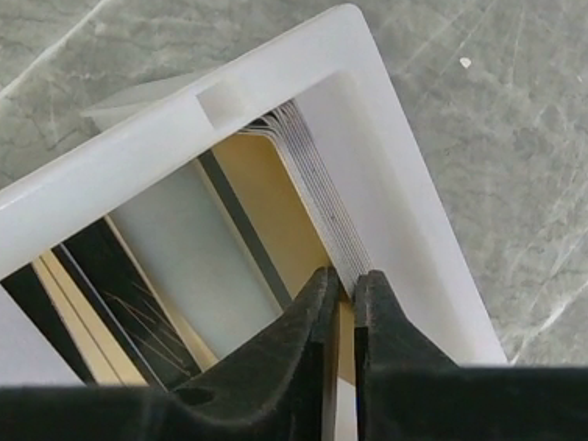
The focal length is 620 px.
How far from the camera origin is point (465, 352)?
0.14 metres

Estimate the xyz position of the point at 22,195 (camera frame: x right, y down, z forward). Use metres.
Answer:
(-0.040, -0.004, 0.096)

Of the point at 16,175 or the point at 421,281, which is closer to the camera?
the point at 421,281

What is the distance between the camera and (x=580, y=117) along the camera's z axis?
10.85 inches

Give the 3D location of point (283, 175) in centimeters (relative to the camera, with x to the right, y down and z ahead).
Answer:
(-0.2, -1.0, 14.3)

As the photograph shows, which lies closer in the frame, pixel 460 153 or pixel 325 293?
pixel 325 293

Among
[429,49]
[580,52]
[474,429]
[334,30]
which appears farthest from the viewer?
[580,52]

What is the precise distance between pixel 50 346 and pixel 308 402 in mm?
119

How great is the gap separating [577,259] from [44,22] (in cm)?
24.7

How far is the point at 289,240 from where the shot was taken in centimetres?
16.1

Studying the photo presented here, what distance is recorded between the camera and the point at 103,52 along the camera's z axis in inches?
6.77

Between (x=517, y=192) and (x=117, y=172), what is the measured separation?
20.1cm

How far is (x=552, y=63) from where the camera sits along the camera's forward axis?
0.26 metres

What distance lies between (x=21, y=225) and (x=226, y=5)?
0.372 feet

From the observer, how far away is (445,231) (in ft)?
0.45

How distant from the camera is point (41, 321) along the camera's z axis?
0.552ft

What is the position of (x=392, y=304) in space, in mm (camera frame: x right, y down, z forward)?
(19, 16, 117)

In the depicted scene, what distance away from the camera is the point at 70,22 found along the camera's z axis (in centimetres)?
16.7

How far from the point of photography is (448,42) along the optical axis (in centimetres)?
23.1

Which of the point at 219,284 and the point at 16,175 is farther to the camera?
the point at 219,284

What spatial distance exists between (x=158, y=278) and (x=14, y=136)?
5.2 centimetres

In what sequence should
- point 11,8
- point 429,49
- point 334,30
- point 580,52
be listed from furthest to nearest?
point 580,52 > point 429,49 > point 11,8 > point 334,30
